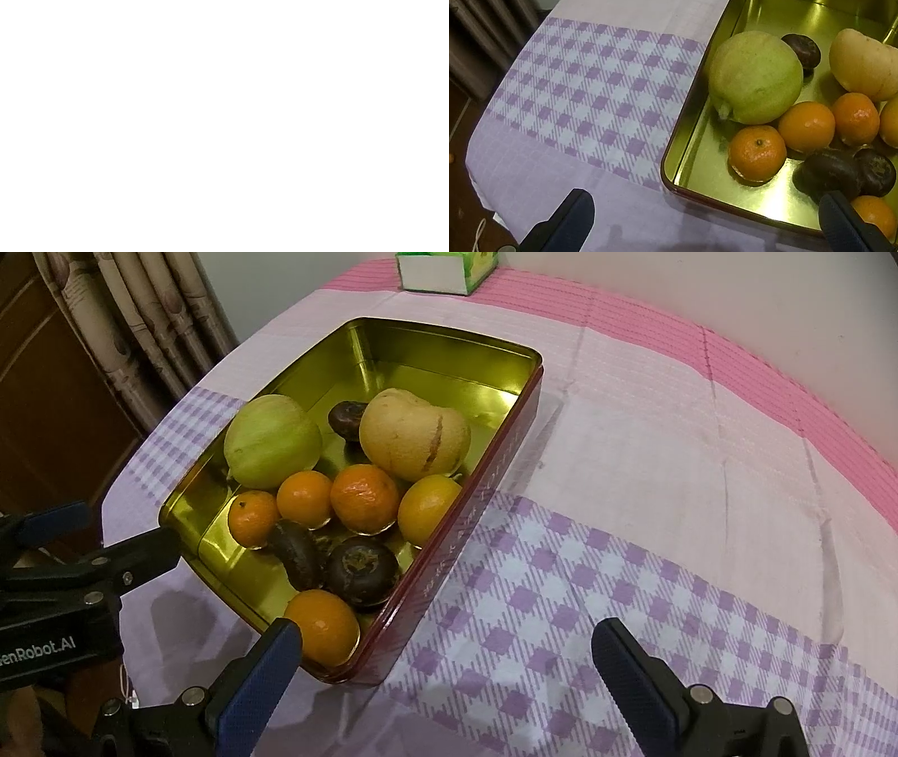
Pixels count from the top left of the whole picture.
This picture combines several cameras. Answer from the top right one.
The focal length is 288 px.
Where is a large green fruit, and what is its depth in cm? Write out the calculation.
Position in the image: (755, 77)
Opposite edges: (755, 30), (755, 126)
Apparent size = 126 − 30 = 96 px
True size ≈ 6.2 cm
Distance from the camera = focal length × true size ÷ apparent size = 288 × 6.2 ÷ 96 = 18.6 cm
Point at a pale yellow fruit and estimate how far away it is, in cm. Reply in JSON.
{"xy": [867, 66], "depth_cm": 17.8}
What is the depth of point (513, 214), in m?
0.19
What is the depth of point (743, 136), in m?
0.18
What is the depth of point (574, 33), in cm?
28.1
